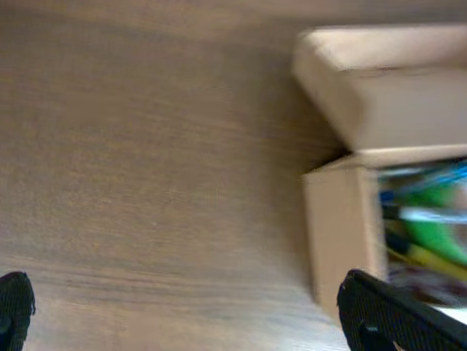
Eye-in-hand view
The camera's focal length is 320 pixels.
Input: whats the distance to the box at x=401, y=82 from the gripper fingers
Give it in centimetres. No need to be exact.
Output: 33
